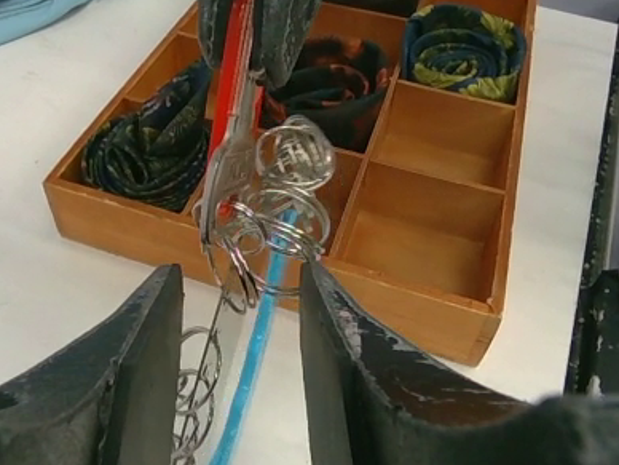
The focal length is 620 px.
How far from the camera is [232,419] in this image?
0.304 m

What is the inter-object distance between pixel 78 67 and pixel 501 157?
339mm

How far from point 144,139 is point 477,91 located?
22.8cm

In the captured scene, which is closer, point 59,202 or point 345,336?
point 345,336

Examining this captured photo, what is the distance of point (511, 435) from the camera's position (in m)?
0.040

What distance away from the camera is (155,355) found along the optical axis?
0.326 feet

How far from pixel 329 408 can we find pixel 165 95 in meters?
0.290

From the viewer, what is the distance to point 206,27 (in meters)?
0.109

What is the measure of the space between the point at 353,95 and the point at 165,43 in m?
0.146

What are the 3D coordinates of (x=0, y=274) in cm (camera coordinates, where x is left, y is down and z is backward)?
(18.7, 2.5, -36.2)

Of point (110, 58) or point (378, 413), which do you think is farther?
point (110, 58)

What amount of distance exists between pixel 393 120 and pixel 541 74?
0.169 meters

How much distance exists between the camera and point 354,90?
0.415 meters

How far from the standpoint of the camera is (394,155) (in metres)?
0.448

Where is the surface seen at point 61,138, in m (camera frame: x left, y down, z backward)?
(0.184, -0.069, -0.442)

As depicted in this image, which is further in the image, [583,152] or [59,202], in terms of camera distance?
[583,152]

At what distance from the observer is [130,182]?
337 millimetres

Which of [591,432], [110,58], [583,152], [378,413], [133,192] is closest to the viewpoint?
[591,432]

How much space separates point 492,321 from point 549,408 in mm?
291

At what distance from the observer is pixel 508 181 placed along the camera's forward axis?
376 mm

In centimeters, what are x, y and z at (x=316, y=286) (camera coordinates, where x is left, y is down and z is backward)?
(-0.1, 1.1, -12.6)

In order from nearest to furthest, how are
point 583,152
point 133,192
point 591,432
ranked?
point 591,432 → point 133,192 → point 583,152

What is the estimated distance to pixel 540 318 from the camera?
374 millimetres
